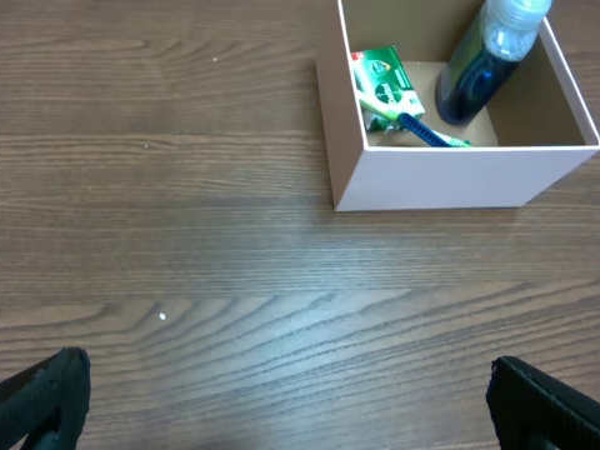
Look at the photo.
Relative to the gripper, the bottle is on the right.
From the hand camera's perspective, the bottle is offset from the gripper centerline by 5.6 cm up.
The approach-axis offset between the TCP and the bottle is 29.8 cm.
